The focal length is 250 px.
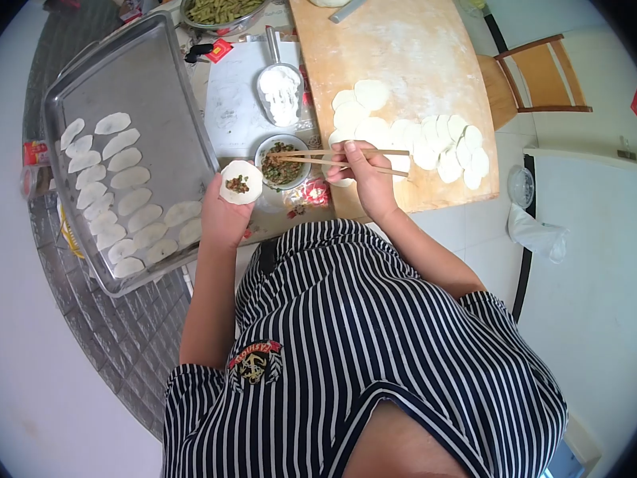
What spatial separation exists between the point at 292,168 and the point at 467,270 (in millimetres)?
395

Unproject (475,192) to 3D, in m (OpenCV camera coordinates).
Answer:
(0.451, -0.135, 0.588)

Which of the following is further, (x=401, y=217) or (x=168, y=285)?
(x=168, y=285)

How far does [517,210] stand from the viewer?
1.503 m

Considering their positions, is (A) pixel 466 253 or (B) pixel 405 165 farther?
(A) pixel 466 253

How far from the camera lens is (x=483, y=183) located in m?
0.585

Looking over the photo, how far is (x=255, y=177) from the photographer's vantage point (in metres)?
0.413

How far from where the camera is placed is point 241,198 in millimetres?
412

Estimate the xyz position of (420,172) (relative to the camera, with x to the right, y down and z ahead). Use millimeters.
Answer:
(247, -160, 538)

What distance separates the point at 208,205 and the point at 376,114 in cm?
40.5

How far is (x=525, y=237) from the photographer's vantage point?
1.470m

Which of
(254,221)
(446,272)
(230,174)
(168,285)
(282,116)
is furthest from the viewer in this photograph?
(168,285)

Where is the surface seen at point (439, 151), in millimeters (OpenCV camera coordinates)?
(305, -221, 529)

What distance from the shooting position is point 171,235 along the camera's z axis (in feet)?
1.618

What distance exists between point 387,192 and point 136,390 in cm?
96.1

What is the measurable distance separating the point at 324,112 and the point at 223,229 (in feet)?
1.061

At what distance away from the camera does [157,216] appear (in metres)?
0.465

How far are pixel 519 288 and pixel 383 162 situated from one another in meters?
2.587

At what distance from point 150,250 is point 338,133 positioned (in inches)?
19.89

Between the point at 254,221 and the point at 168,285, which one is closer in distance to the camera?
the point at 254,221

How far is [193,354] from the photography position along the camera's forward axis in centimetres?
29.8

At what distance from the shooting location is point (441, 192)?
57.5 centimetres

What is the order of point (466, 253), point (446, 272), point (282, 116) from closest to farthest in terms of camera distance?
point (446, 272)
point (282, 116)
point (466, 253)
